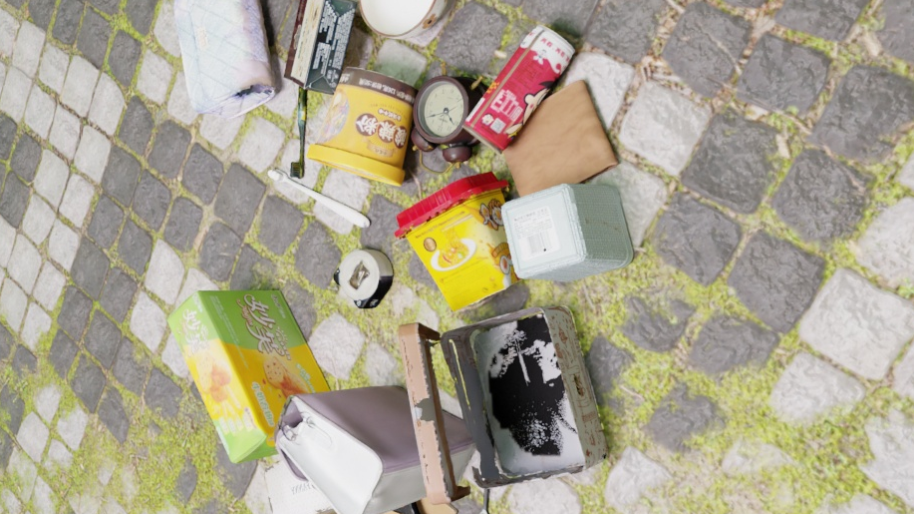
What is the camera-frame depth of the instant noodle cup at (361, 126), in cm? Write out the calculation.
Edge pixels: (386, 75), (353, 174)
Real size across the line of sight: about 12.3 cm
Apparent size = sqrt((386 - 353)^2 + (174 - 75)^2) = 104 px
Focal length: about 910 px
Distance from the camera = focal length * real size / apparent size = 910 * 12.3 / 104 = 107.6 cm
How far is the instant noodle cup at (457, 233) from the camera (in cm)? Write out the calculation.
Edge pixels: (400, 238), (505, 180)
Real size across the line of sight: about 13.2 cm
Apparent size = sqrt((505 - 400)^2 + (238 - 180)^2) = 120 px
Distance from the camera = focal length * real size / apparent size = 910 * 13.2 / 120 = 100.1 cm
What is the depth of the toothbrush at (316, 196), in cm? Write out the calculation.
Edge pixels: (270, 169), (369, 225)
Real size across the line of sight: about 14.7 cm
Apparent size = sqrt((369 - 270)^2 + (225 - 169)^2) = 114 px
Distance from the camera = focal length * real size / apparent size = 910 * 14.7 / 114 = 117.3 cm
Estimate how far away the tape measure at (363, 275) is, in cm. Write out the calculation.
Edge pixels: (333, 278), (393, 278)
Real size across the line of sight: about 7.5 cm
Apparent size = 393 - 333 = 60 px
Distance from the camera = focal length * real size / apparent size = 910 * 7.5 / 60 = 113.8 cm
